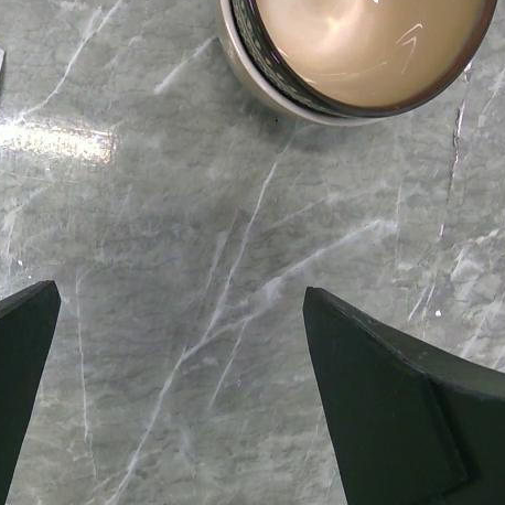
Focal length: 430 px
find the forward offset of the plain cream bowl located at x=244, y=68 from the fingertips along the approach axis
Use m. 0.090
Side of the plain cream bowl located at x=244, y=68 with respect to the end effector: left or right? right
